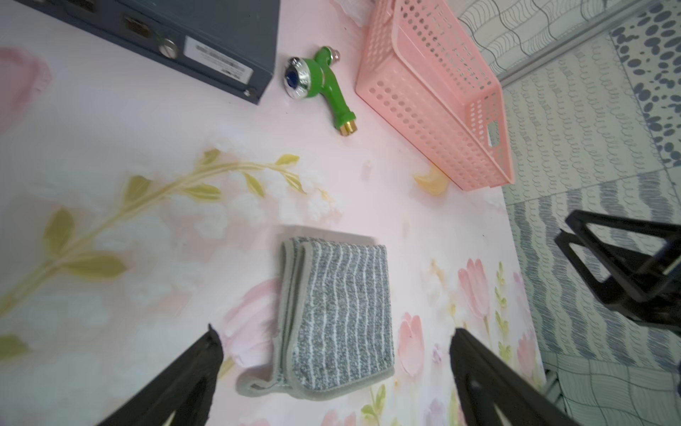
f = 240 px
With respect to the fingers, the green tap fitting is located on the left.
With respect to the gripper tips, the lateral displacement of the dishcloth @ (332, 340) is 0.5 cm left.
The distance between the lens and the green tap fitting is 24.9 cm.
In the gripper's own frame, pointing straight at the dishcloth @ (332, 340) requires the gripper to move down.
